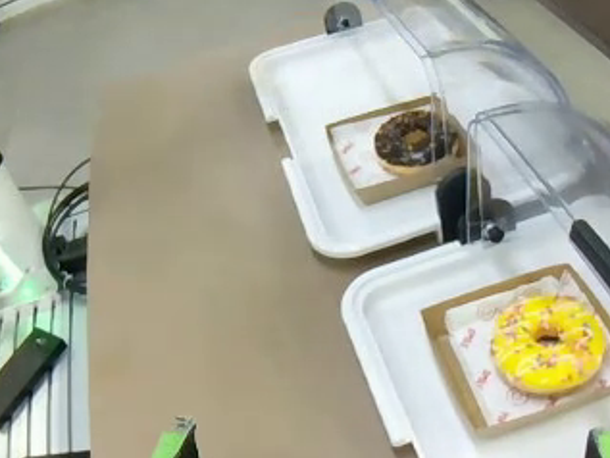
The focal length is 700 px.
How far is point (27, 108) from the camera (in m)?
2.904
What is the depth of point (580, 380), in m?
0.520
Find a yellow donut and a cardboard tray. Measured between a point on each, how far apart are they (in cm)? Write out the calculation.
Yellow donut: at (547, 351), depth: about 53.9 cm
Cardboard tray: at (383, 191), depth: about 72.6 cm
Difference across the image: about 18.6 cm
Depth difference = 72.6 - 53.9 = 18.7 cm
Distance = sqrt(difference across the image^2 + depth difference^2) = sqrt(18.6^2 + 18.7^2) = 26.4 cm
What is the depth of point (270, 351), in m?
0.633
